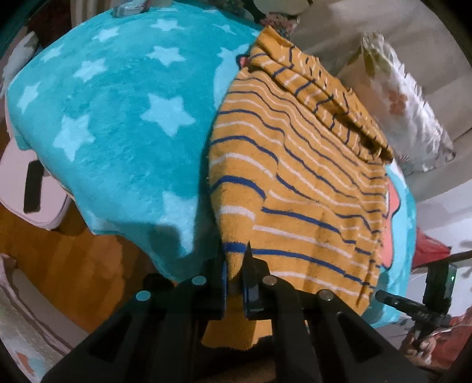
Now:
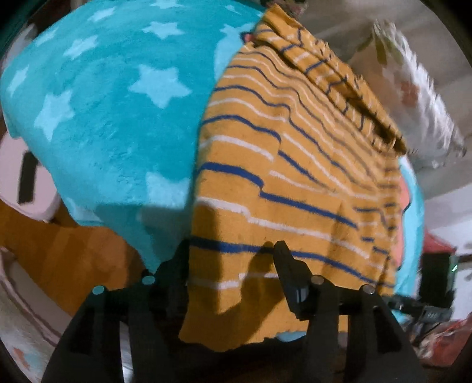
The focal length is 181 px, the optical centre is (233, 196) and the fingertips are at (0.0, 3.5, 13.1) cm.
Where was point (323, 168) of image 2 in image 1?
[308, 183]
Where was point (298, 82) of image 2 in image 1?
[288, 104]
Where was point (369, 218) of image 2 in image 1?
[351, 223]
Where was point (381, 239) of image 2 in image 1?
[364, 242]
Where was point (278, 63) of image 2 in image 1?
[272, 86]
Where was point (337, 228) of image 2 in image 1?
[320, 233]
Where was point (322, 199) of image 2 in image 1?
[307, 209]
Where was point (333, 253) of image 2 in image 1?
[317, 253]
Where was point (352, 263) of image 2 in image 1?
[335, 262]
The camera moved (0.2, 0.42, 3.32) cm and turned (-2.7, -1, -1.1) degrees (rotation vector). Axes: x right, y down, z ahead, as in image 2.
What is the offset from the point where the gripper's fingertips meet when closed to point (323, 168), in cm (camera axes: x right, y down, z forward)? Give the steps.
Same point in image 1: (308, 183)
Lens distortion: too large to triangulate
Depth ≈ 17.2 cm
Right of the camera ≈ 9.4 cm
Down from the camera ≈ -3.0 cm
Offset = (right, down, depth) - fingertips = (9.4, -3.0, 17.2) - (0.0, 3.5, 13.1) = (9.4, -6.5, 4.1) cm
Between the fingers? no
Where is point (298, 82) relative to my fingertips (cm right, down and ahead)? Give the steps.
Same point in image 1: (288, 104)
Lens distortion: too large to triangulate
Depth ≈ 17.2 cm
Right of the camera ≈ 7.6 cm
Down from the camera ≈ -13.5 cm
Offset = (right, down, depth) - fingertips = (7.6, -13.5, 17.2) - (0.0, 3.5, 13.1) = (7.6, -17.0, 4.1) cm
Between the fingers? no
